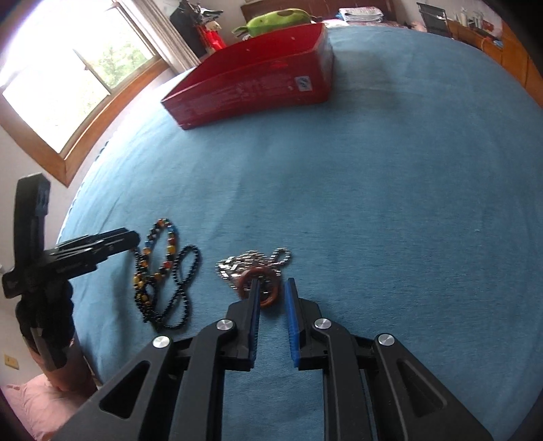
Pixel (407, 210) has a depth from the camera of 12.8 cm.
Relative to the camera, pixel (306, 211) sits at a depth of 15.6 cm.
Pixel (296, 59) lies at roughly 16.2 cm from the camera.
By my estimate, pixel (257, 184) is 18.5 cm from the camera.
The distance separating pixel (444, 167) and pixel (407, 210) is roughly 6.3 cm.
